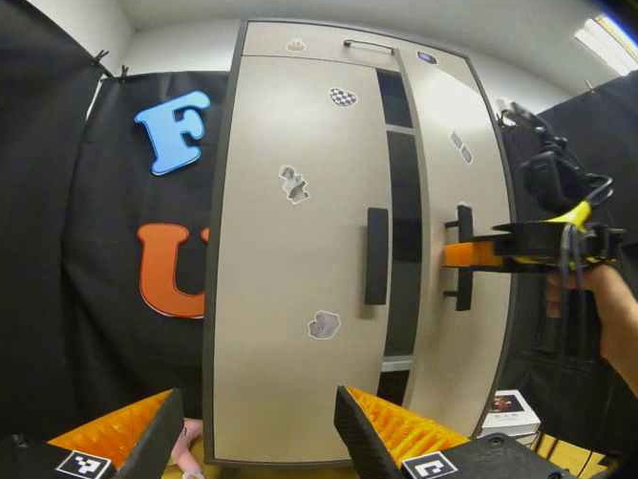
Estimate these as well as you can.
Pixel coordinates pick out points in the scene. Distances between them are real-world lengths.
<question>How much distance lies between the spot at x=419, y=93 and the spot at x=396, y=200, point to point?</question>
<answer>approximately 20.8 centimetres</answer>
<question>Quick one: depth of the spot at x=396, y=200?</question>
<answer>approximately 45.2 centimetres</answer>
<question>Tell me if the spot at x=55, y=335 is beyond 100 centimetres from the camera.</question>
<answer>no</answer>
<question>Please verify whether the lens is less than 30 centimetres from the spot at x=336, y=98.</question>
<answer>no</answer>
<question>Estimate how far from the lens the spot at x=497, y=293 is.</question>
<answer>approximately 44.5 centimetres</answer>
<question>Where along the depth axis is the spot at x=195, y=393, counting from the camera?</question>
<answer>approximately 75.8 centimetres</answer>
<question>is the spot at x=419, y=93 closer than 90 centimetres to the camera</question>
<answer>yes</answer>
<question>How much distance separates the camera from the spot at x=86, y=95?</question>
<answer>approximately 67.4 centimetres</answer>
